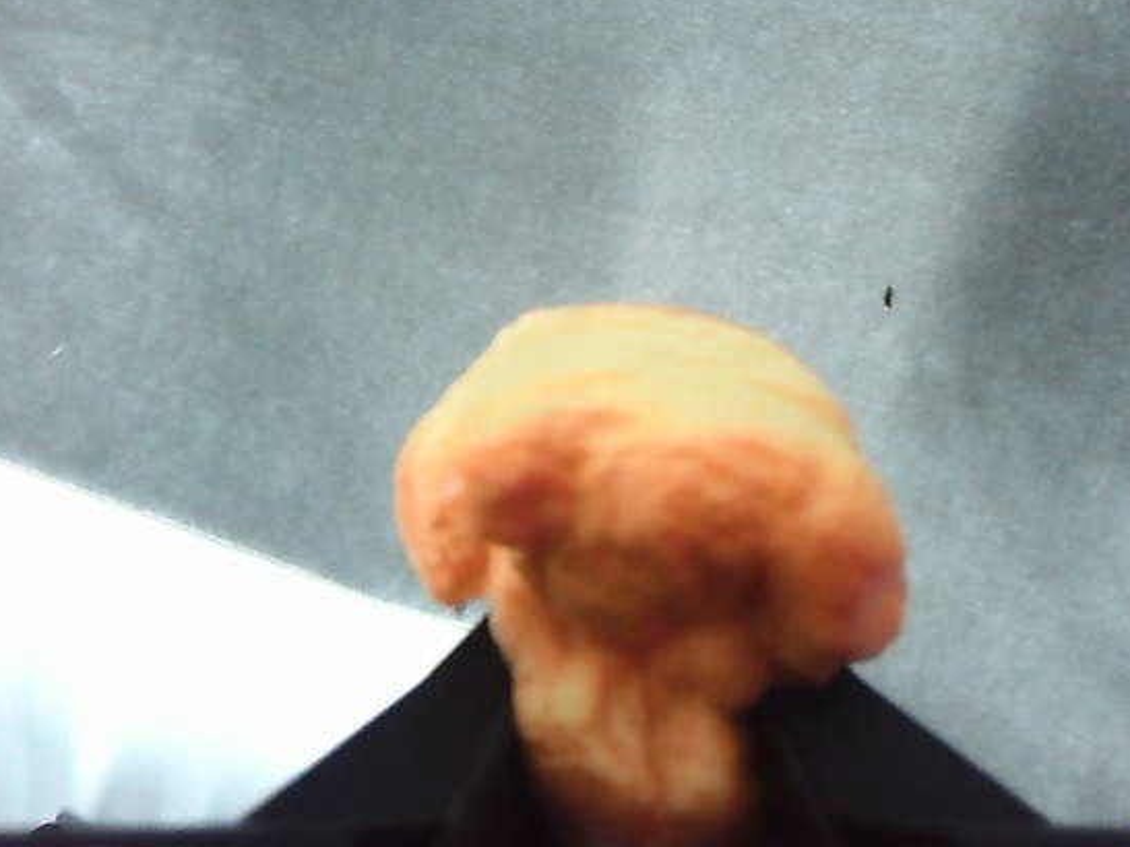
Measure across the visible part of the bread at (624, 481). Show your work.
True span ≈ 4.5 cm
Opposite edges: (524, 313), (753, 696)
Span in the image = √((753 − 524)² + (696 − 313)²) = 446 px
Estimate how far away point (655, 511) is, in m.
0.08
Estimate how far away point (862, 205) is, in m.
0.26
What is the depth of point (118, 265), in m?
0.34
